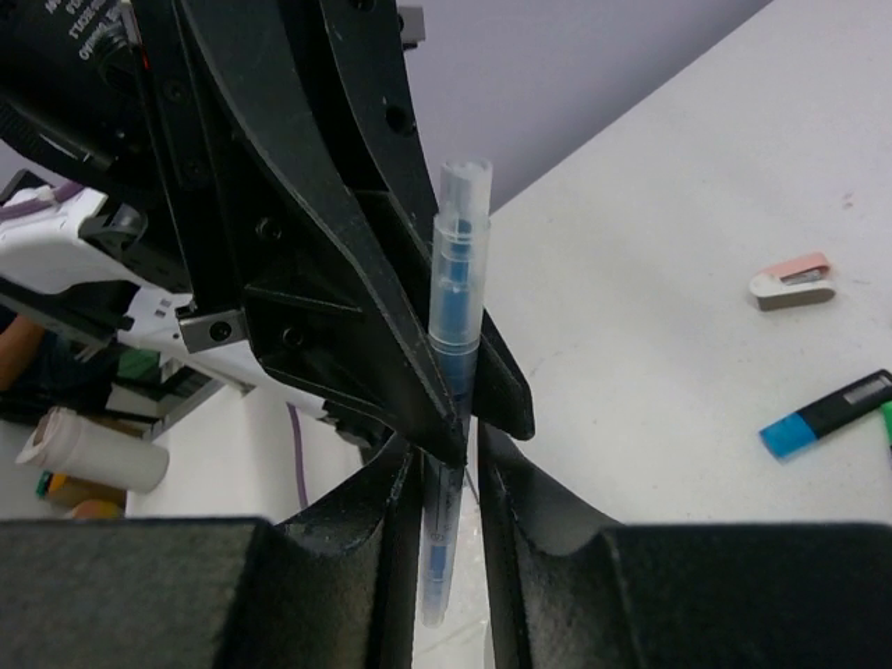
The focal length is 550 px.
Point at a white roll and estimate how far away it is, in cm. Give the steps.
Pixel: (66, 445)
Opposite edges: (88, 480), (101, 426)
Size in the image = √((101 − 88)² + (480 − 426)²) = 56 px
Real size ≈ 8.3 cm
Depth = focal length × real size / size in the image = 550 × 8.3 / 56 = 81.5 cm
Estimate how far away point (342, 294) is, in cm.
12.6
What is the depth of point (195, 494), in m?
0.83
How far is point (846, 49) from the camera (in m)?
0.59
